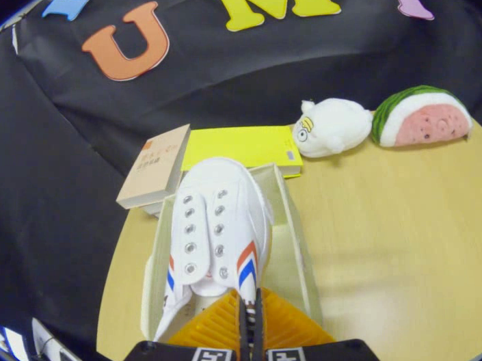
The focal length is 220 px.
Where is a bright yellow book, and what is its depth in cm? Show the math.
Position in the image: (245, 145)
Edge pixels: (187, 145), (298, 152)
Size in the image = √((298 - 187)² + (152 - 145)²) = 111 px
Real size ≈ 26.6 cm
Depth = focal length · real size / size in the image = 220 · 26.6 / 111 = 52.7 cm
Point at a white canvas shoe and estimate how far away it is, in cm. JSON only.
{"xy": [212, 234], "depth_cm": 14.5}
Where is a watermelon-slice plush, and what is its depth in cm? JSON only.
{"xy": [422, 117], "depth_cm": 34.2}
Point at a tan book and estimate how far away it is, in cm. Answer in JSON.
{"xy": [154, 166], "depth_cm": 50.9}
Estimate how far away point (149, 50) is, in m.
0.471
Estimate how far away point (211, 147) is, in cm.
50.4
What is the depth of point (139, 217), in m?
0.617
